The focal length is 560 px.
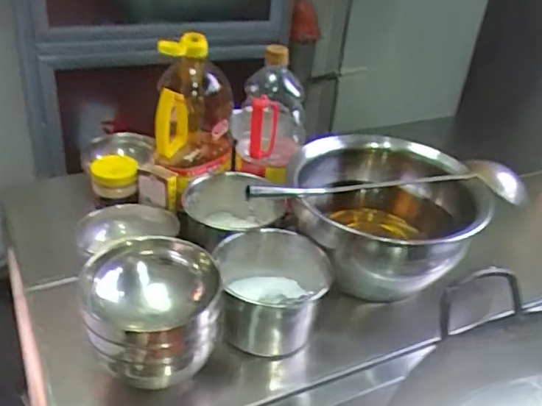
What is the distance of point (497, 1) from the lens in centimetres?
120.3

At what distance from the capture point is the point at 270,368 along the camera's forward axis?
0.70 metres

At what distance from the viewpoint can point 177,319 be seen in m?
0.62

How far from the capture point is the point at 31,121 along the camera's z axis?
1.28m

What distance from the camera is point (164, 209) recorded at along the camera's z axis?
823 millimetres

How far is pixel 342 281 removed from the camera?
0.78 m

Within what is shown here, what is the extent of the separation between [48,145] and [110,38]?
32.2cm

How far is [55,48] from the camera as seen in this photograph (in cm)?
128.0

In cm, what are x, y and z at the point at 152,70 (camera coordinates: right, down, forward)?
(-20.9, -23.5, 98.8)

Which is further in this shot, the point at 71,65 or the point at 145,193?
the point at 71,65

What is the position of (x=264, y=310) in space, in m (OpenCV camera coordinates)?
(-0.008, 0.127, 0.656)

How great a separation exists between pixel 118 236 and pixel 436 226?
46.8 centimetres

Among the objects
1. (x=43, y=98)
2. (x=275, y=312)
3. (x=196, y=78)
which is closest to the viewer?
(x=275, y=312)

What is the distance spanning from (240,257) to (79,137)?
81.7 cm

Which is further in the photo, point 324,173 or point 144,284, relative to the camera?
point 324,173

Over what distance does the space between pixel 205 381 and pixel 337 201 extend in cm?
33.0

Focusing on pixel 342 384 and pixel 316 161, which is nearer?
pixel 342 384

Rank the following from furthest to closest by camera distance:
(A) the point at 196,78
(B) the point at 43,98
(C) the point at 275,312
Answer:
1. (B) the point at 43,98
2. (A) the point at 196,78
3. (C) the point at 275,312

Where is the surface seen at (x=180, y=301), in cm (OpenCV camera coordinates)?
(-10.2, 11.2, 63.2)

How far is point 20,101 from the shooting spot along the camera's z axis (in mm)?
1262

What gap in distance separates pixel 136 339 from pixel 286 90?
1.329 feet

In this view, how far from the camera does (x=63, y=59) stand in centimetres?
126.6

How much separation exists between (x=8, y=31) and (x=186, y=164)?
631 mm
